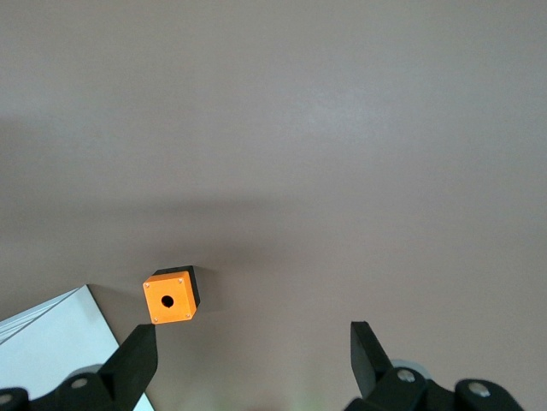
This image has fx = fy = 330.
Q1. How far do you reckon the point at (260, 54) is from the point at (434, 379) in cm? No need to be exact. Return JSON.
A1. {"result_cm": 69}

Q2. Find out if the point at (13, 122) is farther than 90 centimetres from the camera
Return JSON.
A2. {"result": false}

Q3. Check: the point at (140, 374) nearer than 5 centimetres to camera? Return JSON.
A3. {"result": false}

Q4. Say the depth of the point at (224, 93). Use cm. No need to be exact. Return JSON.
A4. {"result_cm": 56}

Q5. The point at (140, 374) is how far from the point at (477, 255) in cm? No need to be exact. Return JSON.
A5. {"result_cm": 63}

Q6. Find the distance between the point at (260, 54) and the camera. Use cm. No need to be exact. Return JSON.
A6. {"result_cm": 55}

